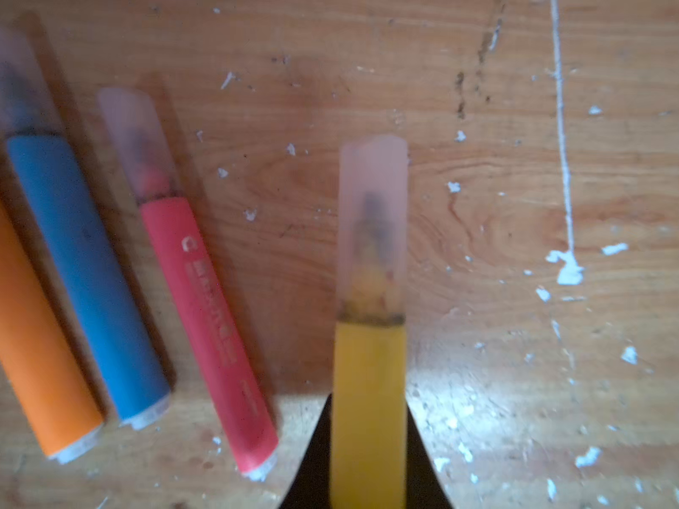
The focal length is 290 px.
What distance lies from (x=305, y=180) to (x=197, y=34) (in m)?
0.063

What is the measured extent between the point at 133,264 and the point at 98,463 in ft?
0.249

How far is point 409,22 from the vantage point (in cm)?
10.3

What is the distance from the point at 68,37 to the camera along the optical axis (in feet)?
0.351

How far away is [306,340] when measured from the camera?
0.116 metres

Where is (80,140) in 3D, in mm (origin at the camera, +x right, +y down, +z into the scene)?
(-95, -39, 110)

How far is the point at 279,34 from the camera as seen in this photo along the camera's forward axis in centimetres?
10.5

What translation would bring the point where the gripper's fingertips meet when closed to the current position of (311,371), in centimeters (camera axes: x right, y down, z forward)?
(-1.7, -0.4, 2.1)

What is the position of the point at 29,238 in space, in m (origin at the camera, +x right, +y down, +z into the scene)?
(-0.114, -0.006, 0.114)

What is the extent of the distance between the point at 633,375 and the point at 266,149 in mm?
175

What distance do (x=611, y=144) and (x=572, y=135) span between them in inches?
0.66

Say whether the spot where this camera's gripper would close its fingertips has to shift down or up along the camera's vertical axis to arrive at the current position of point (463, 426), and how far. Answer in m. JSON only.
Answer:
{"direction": "down", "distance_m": 0.019}

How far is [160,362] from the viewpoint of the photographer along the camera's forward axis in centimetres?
11.8

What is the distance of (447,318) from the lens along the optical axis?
0.373ft

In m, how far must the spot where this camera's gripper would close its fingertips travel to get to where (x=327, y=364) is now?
0.024

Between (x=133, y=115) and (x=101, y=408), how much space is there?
0.104 meters

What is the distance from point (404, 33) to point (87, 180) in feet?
0.423

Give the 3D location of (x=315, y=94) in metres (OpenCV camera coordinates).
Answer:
(-0.009, -0.056, 0.107)

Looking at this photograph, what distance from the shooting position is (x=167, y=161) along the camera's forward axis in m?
0.103

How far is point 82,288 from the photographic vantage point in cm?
10.2

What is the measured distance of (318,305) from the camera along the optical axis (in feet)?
0.374

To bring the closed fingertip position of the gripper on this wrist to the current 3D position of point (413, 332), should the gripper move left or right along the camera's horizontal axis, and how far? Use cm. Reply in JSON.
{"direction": "right", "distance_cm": 2.4}
